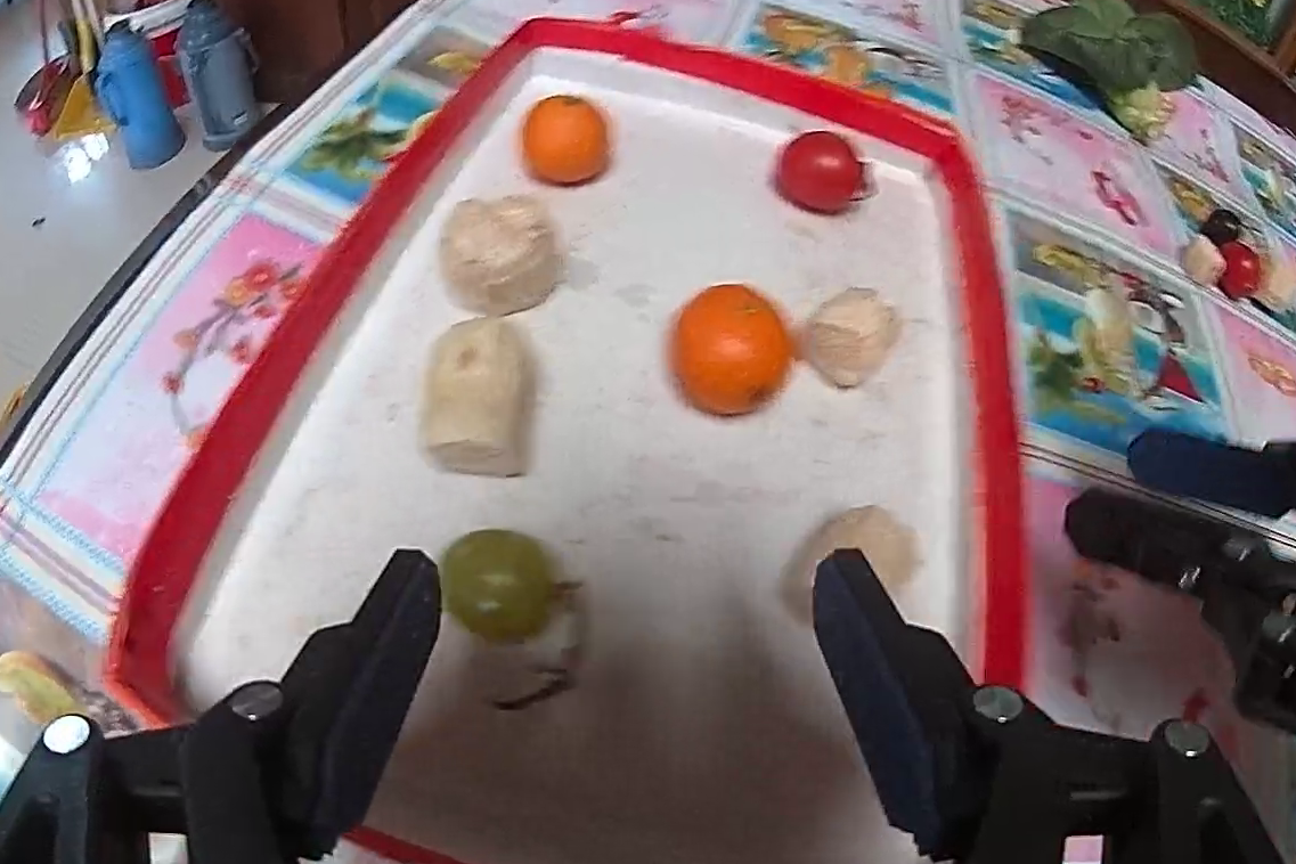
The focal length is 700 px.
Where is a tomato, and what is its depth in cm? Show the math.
Position in the image: (821, 171)
Edges: (787, 142), (852, 207)
Size in the image = sqrt((852 - 787)^2 + (207 - 142)^2) = 92 px
True size: about 3.4 cm
Distance = focal length * true size / size in the image = 700 * 3.4 / 92 = 25.9 cm
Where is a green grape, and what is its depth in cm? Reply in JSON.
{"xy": [498, 584], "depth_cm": 14.3}
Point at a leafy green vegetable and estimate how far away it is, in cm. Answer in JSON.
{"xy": [1118, 49], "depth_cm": 35.4}
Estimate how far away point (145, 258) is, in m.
0.209
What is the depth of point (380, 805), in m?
0.130
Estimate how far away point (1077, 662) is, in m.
0.166
